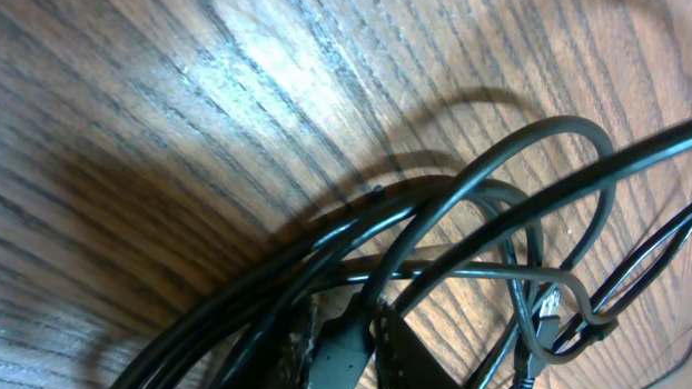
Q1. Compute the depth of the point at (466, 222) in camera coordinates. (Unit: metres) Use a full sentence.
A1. The point at (466, 222) is at a depth of 0.11 m.

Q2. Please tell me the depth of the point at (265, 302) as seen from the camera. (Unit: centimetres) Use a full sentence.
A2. The point at (265, 302) lies at roughly 8 cm from the camera.

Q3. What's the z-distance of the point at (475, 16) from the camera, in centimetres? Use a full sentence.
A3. The estimated depth of the point at (475, 16) from the camera is 8 cm.

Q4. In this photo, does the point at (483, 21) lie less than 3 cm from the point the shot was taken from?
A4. No.

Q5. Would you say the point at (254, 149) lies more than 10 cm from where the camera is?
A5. No.

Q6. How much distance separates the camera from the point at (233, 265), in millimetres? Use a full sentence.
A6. The point at (233, 265) appears at a camera distance of 79 mm.

